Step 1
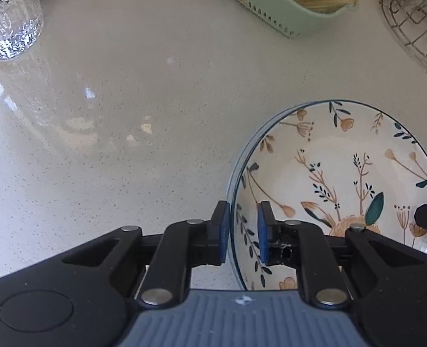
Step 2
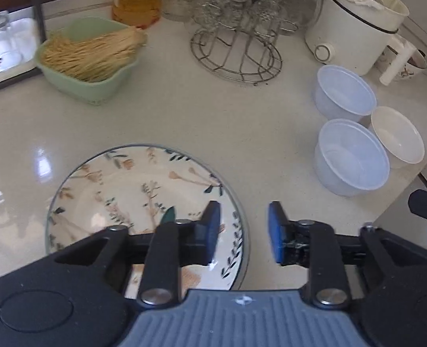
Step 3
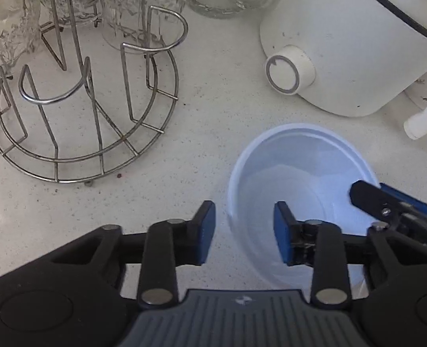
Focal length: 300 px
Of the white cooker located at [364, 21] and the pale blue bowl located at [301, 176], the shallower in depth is the white cooker.
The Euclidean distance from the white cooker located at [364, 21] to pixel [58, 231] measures 10 inches.
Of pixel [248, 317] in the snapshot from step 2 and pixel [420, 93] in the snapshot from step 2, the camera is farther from pixel [420, 93] in the snapshot from step 2.
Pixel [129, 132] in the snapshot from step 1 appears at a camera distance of 9 inches.
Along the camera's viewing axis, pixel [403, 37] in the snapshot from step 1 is 13 inches out.
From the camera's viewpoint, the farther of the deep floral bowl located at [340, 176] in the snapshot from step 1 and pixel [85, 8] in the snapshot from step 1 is pixel [85, 8] in the snapshot from step 1.
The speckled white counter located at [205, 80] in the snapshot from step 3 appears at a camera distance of 10 inches.
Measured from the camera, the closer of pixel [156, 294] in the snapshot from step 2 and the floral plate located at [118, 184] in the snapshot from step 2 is pixel [156, 294] in the snapshot from step 2.
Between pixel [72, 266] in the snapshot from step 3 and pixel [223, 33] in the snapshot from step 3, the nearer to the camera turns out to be pixel [72, 266] in the snapshot from step 3.
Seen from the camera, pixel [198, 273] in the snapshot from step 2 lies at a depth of 11 inches.
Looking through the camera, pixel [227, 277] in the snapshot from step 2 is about 11 inches away.
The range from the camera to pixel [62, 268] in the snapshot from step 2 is 3 inches.
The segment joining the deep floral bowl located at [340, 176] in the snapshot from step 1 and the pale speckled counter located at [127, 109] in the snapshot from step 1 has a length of 7 inches.
